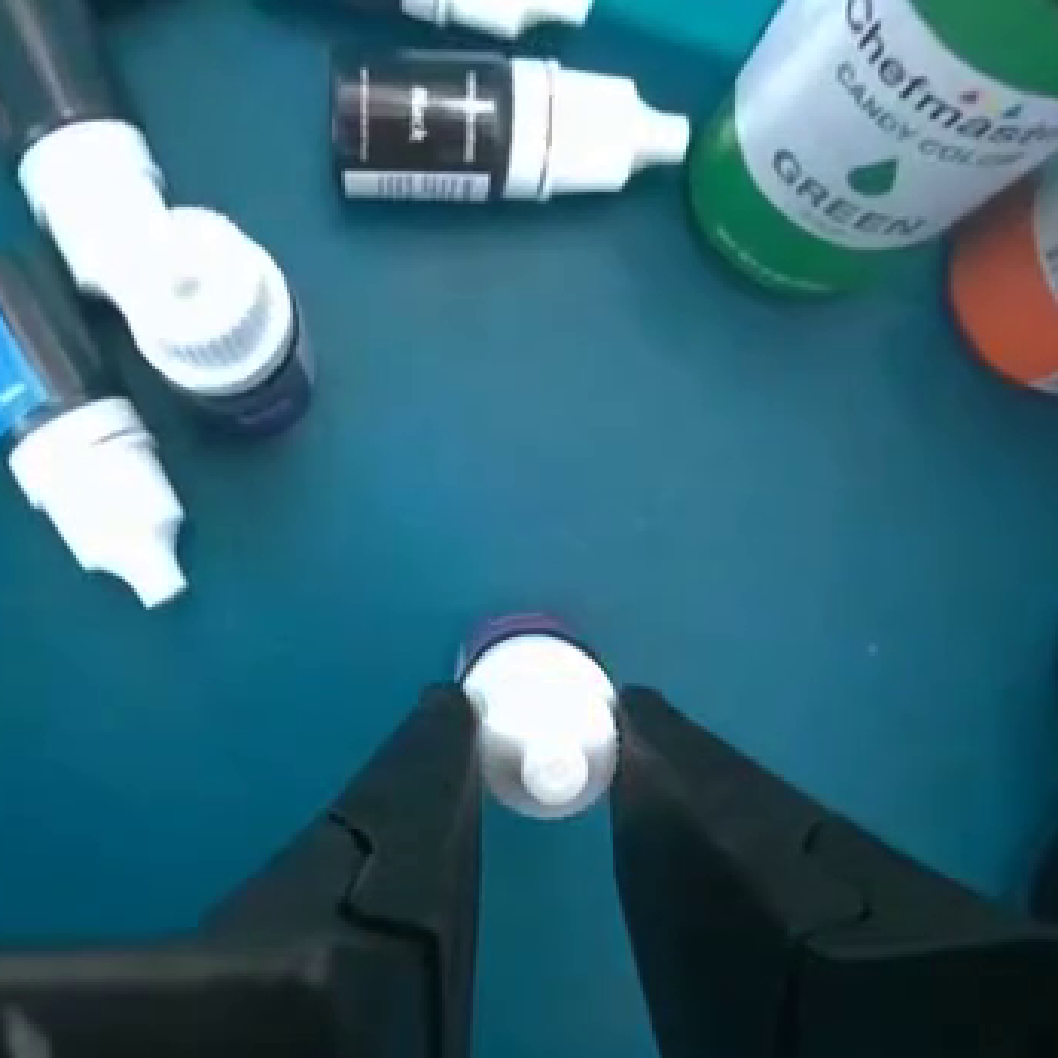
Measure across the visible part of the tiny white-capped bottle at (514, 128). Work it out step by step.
Physical size ≈ 4.9 cm
Opposite edges: (333, 128), (690, 128)
Apparent size = 690 - 333 = 357 px
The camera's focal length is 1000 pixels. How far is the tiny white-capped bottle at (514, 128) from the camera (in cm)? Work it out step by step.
Depth = focal length * physical size / apparent size = 1000 * 4.9 / 357 = 13.7 cm
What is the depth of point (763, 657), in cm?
14.5
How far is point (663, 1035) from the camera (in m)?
0.086
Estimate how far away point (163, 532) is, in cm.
12.7
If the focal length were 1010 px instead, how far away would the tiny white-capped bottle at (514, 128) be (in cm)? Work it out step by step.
Depth = focal length * physical size / apparent size = 1010 * 4.9 / 357 = 13.9 cm
